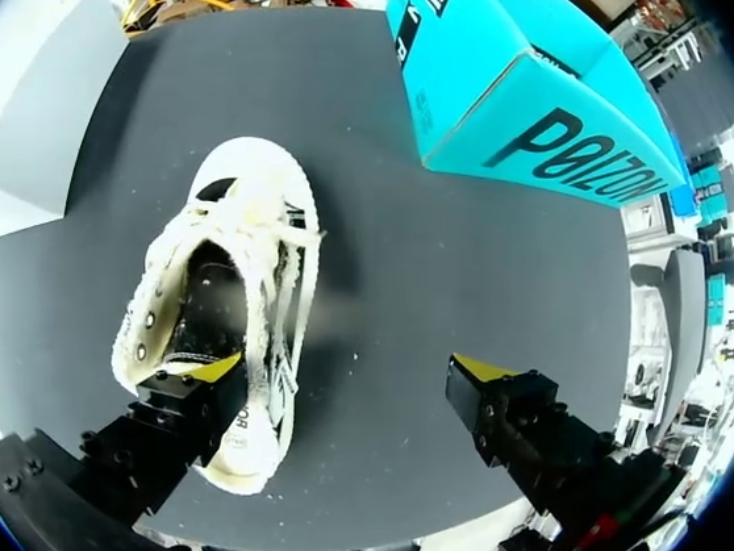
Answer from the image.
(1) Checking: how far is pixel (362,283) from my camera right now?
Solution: Around 219 mm.
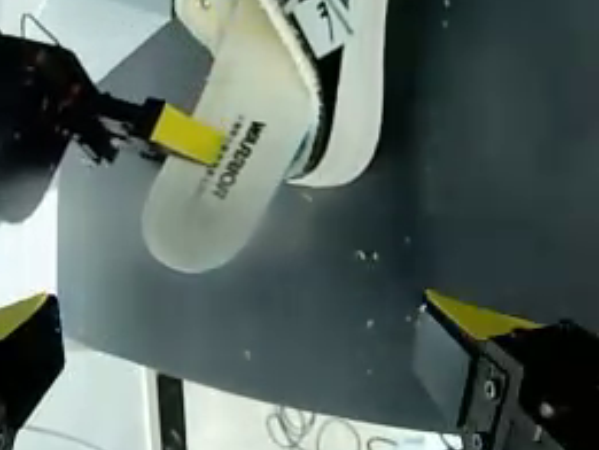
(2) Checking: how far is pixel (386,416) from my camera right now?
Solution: Around 286 mm.
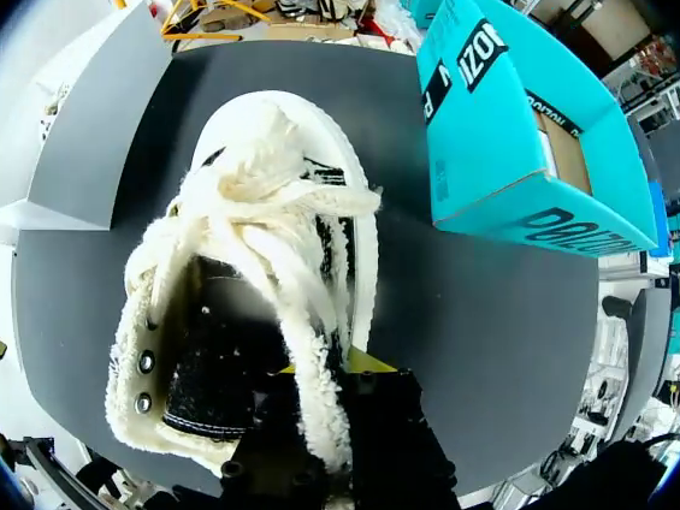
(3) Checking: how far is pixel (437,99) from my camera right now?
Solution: Around 232 mm.
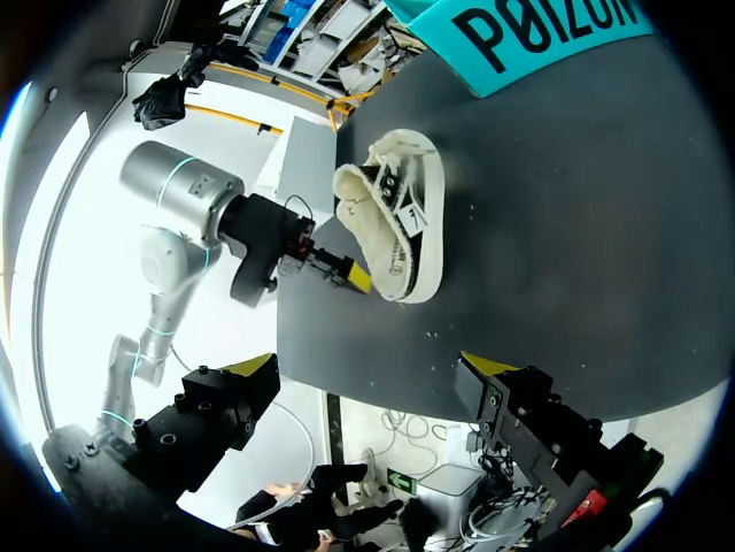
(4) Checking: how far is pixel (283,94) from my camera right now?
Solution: Around 1693 mm.
